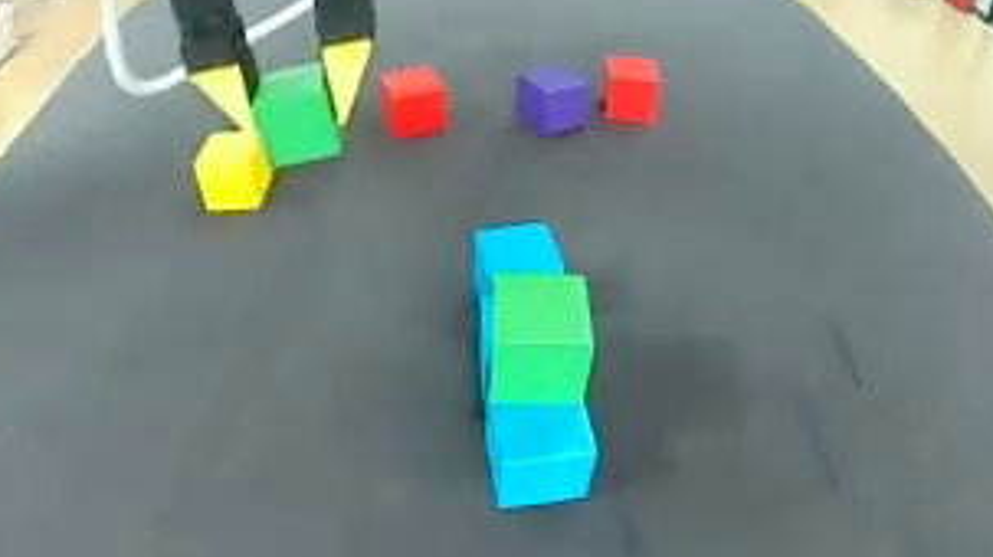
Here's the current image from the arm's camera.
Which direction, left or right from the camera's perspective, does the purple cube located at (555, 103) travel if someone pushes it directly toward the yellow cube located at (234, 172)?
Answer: left
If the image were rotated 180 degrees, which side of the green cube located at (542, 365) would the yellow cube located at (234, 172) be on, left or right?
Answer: right
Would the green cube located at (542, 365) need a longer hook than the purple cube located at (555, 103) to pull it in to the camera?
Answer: no
